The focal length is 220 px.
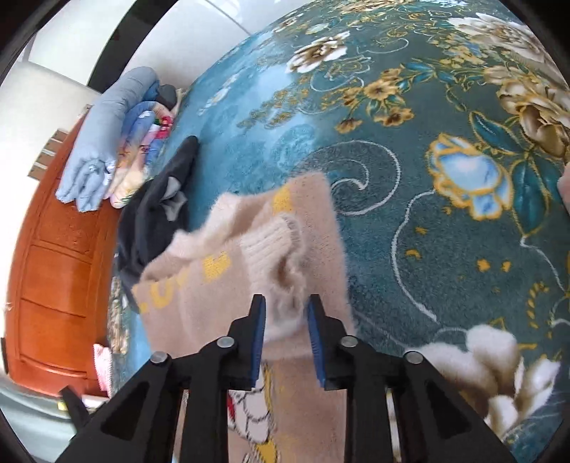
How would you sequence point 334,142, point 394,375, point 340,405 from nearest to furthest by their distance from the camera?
1. point 394,375
2. point 340,405
3. point 334,142

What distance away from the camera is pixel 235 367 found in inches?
2.72

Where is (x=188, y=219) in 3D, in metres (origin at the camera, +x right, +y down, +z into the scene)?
(-0.186, -0.050, 0.393)

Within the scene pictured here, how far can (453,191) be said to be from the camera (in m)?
0.130

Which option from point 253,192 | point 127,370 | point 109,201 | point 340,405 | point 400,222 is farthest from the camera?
point 109,201

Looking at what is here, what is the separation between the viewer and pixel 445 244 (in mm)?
127

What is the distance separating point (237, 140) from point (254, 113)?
66mm

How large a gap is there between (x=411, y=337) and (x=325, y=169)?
178 millimetres

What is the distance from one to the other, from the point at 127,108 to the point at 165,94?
28.5cm

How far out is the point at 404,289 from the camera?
14.0 centimetres

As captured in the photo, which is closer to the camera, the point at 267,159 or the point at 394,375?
the point at 394,375

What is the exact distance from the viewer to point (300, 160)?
245mm

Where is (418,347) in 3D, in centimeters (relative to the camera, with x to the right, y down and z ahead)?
(9.3, 7.1, 11.9)

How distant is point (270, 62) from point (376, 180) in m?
0.489

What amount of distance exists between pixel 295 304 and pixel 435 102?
0.237 meters

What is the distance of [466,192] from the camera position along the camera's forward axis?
121mm

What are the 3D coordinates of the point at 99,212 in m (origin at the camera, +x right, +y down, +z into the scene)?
(-0.970, -0.174, 0.834)

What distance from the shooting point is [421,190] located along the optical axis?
0.487 feet

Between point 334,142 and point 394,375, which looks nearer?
point 394,375

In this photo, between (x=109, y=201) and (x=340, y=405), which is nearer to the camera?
(x=340, y=405)

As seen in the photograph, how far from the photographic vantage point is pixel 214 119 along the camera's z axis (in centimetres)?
49.4

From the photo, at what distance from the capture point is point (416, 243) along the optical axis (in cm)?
14.3

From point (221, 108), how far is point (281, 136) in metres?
0.340
